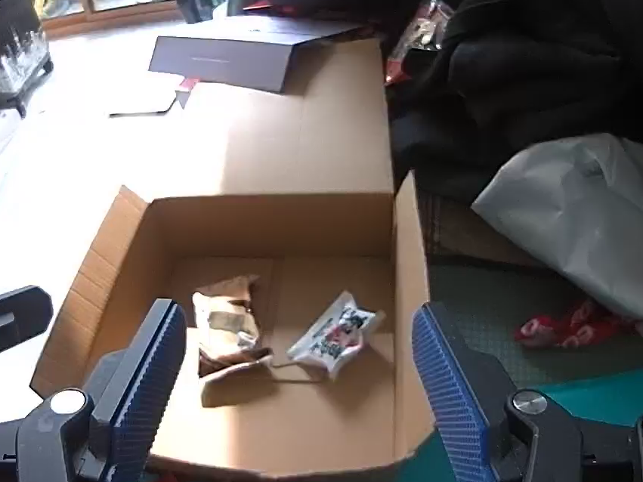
To have a horizontal scan of the image reach the brown snack pack at pixel (226, 329) only after the white snack pack at pixel (335, 332), should it begin at the left or right edge?
A: left B: right
B

Between the white snack pack at pixel (335, 332) and the brown snack pack at pixel (226, 329), which has the smaller pixel column number, counting from the image's left edge: the brown snack pack at pixel (226, 329) or the white snack pack at pixel (335, 332)?
A: the brown snack pack B: the white snack pack
A

